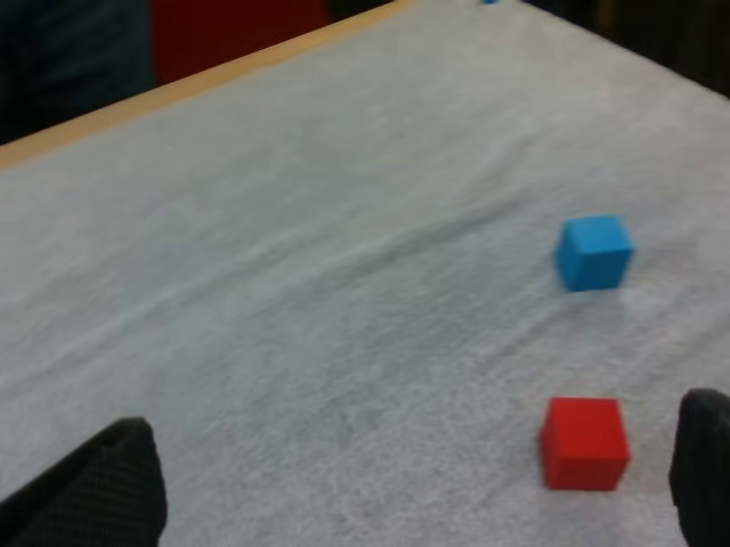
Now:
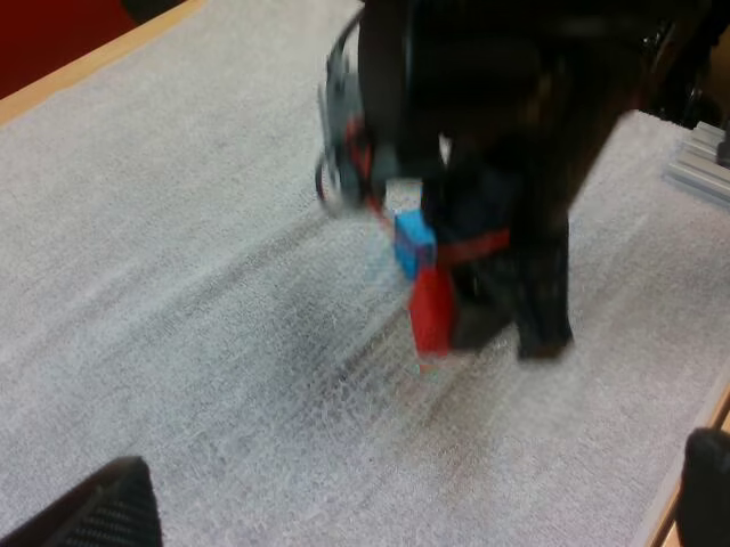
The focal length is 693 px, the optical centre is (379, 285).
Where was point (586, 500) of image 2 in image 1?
out of view
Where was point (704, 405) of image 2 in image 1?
out of view
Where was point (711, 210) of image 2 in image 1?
out of view
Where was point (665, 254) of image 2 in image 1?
out of view
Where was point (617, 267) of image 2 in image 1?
out of view
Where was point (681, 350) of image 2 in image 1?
out of view
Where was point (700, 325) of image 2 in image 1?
out of view
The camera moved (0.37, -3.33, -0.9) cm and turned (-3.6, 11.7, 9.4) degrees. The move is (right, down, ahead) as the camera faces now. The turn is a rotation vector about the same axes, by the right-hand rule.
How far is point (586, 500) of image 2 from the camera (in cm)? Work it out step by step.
In image 1: out of view, so can't triangulate
Depth by eye ≈ 39.5 cm
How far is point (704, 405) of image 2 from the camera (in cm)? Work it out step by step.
In image 1: out of view, so can't triangulate
Depth by eye ≈ 44.7 cm
